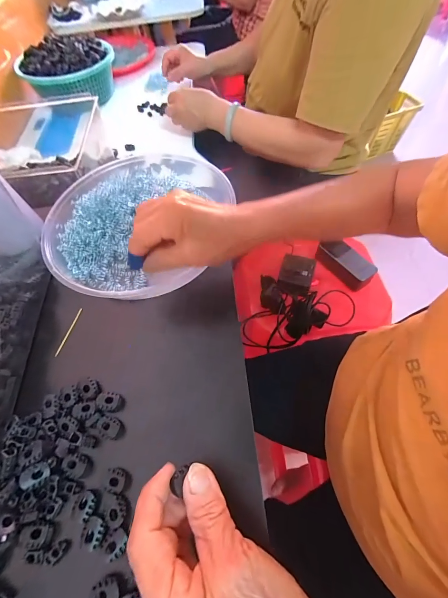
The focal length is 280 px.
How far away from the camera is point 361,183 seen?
11.37 inches

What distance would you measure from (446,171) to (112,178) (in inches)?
15.06

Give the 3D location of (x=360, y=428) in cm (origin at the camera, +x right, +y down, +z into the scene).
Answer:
(14.5, 13.8, 30.0)

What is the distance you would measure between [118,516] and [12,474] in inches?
3.79

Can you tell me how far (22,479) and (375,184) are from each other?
1.373 ft

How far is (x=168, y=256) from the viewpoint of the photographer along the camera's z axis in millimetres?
260

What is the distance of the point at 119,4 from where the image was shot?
35.64 inches

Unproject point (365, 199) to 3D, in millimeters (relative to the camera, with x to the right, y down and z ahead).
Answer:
(146, -102, 289)

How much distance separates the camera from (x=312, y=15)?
0.441 metres

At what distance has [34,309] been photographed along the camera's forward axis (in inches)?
12.02

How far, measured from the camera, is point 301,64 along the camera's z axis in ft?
1.612

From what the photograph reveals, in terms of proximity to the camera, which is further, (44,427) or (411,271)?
(411,271)

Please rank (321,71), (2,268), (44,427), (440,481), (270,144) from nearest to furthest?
1. (440,481)
2. (44,427)
3. (2,268)
4. (321,71)
5. (270,144)

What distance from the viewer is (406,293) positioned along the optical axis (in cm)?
60.1

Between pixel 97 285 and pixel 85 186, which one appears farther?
pixel 85 186

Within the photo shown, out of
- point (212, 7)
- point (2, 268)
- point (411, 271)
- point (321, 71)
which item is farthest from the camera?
point (212, 7)

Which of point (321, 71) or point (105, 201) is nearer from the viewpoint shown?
point (105, 201)

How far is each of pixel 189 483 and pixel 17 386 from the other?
0.202 metres

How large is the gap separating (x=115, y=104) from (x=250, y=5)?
67.3cm

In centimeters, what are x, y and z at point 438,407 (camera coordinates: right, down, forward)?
(16.8, 8.5, 22.1)

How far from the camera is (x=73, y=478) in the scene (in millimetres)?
236

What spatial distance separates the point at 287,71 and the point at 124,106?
580 millimetres

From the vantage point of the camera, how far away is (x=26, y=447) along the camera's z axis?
0.242 m
